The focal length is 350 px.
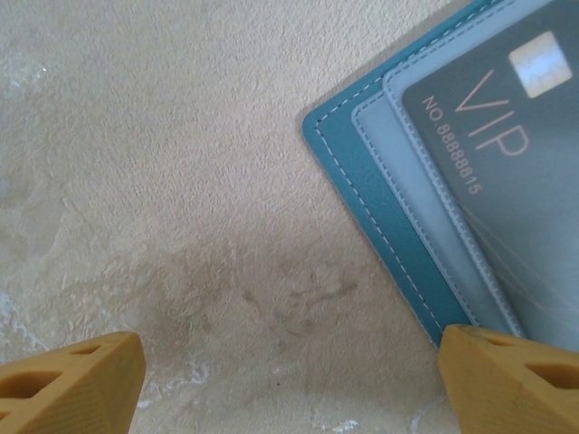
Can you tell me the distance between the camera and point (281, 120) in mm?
92

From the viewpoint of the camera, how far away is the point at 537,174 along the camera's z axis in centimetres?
8.4

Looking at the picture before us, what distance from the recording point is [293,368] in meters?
0.10

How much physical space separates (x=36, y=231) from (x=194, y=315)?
0.172ft

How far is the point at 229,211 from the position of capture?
0.10 metres

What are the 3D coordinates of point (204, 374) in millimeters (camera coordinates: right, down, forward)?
(-24, 47, 103)

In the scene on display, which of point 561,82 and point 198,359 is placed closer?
point 561,82

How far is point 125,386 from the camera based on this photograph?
8.5 centimetres

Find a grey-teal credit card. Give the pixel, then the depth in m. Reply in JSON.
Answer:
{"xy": [507, 173], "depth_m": 0.085}

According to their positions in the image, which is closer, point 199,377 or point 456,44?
point 456,44

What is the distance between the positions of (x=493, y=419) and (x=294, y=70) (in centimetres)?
9.0

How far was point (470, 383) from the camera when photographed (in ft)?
0.26

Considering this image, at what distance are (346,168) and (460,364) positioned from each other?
5.5cm

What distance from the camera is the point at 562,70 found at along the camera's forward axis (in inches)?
3.13

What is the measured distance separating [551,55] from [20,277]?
15.3cm

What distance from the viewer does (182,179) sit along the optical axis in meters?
0.10

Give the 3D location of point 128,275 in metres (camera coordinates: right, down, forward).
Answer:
(-0.045, 0.017, 0.101)
